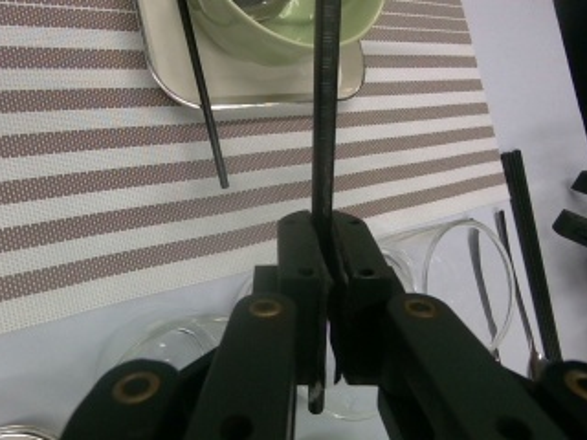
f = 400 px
Need the farther of the surface at (373, 222) and the surface at (244, 90) from the camera.
surface at (373, 222)
Need the farther of the surface at (243, 120) and the surface at (138, 340) from the camera.
surface at (243, 120)
Need the farther of the surface at (382, 211) and the surface at (444, 46) from the camera.
surface at (444, 46)
How far from the camera would you say the surface at (387, 145) is in m? Just the number.
0.313
